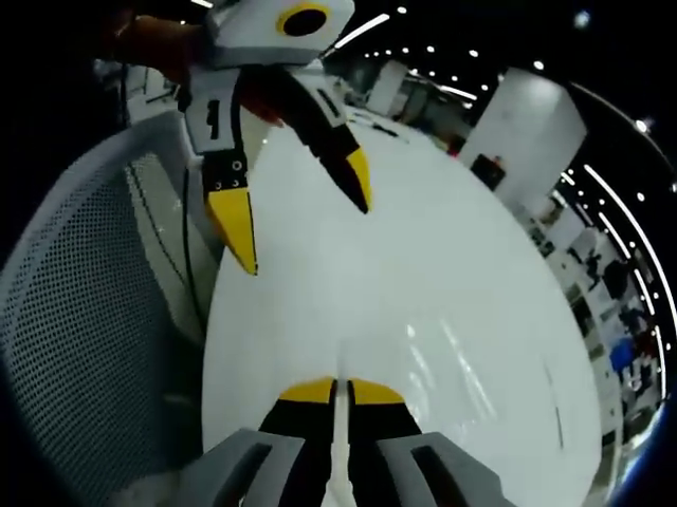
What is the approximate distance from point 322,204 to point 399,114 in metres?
5.93

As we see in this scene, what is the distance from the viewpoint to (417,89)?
386.7 centimetres

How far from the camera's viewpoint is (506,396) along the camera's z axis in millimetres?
218

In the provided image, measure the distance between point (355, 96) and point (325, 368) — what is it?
19.173ft

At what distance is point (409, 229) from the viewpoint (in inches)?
15.34

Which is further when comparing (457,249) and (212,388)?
(457,249)

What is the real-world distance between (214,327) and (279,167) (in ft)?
1.07

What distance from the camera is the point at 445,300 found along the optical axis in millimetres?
300

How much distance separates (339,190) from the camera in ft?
1.29

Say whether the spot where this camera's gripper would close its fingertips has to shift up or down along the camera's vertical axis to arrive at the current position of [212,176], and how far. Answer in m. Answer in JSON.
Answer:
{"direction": "up", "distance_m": 0.103}

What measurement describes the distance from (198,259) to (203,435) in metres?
0.18

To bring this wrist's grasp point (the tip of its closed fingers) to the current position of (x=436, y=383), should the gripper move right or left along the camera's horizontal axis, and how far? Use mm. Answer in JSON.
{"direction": "right", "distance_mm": 96}

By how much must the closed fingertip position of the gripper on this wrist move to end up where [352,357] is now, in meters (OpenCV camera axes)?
(0.001, 0.030, 0.075)

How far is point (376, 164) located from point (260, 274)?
1.579 ft

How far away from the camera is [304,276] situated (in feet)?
0.81

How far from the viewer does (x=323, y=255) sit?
0.28 metres

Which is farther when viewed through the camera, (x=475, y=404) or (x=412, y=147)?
(x=412, y=147)

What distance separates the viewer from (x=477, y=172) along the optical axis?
2.33m

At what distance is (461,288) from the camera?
0.33m

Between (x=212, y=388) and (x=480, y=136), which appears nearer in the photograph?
(x=212, y=388)

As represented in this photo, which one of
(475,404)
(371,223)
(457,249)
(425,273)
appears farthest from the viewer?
(457,249)

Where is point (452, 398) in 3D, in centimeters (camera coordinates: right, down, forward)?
(12.8, 14.8, 20.1)

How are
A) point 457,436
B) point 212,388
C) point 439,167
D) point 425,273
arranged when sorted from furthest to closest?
1. point 439,167
2. point 425,273
3. point 457,436
4. point 212,388

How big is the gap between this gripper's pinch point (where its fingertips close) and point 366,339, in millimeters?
95

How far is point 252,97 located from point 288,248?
17.5 centimetres

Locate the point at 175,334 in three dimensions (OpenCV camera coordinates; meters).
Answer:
(-0.154, 0.061, 0.162)

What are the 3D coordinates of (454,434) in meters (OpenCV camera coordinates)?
(0.125, 0.182, 0.170)
